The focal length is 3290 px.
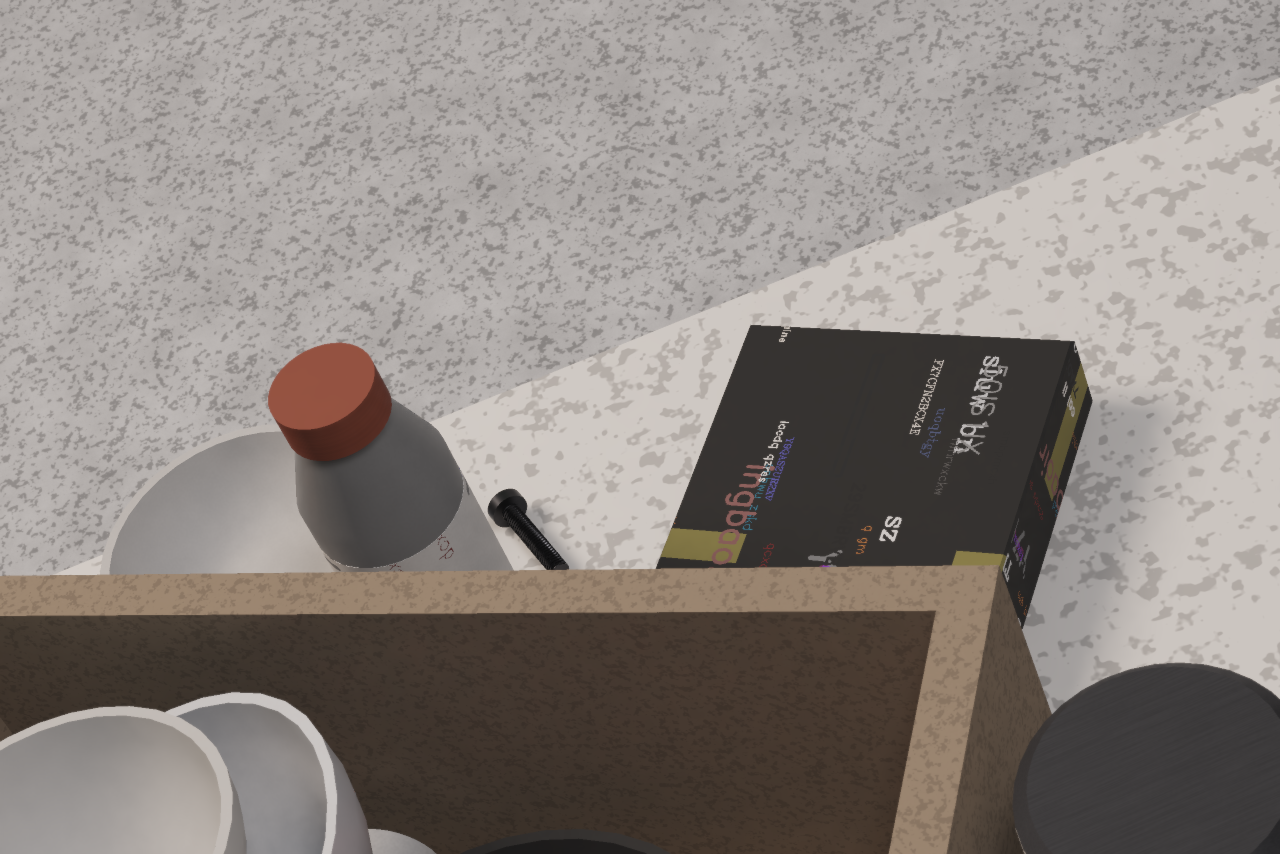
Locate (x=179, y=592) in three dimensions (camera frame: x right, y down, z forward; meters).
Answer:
(-0.117, 0.042, 0.837)

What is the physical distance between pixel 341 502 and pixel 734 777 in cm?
13.0

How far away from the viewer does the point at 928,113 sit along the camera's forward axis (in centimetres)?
218.9

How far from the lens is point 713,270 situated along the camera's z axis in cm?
215.3

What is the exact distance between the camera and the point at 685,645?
79.4 centimetres

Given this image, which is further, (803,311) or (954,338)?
(803,311)

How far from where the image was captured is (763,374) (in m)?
0.95

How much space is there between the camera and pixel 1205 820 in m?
0.70

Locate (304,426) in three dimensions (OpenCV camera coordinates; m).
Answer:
(-0.087, 0.000, 0.856)

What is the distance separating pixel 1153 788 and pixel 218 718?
0.819 ft

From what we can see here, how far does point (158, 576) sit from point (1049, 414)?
9.86 inches

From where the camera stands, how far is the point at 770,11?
2.30 meters

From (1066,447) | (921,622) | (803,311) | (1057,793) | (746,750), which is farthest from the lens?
(803,311)

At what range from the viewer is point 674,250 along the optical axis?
85.69 inches

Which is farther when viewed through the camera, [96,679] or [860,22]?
[860,22]

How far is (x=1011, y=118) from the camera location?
2.16 metres

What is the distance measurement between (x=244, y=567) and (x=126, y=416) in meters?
1.25

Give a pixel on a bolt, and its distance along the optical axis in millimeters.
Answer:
(515,517), 974 millimeters
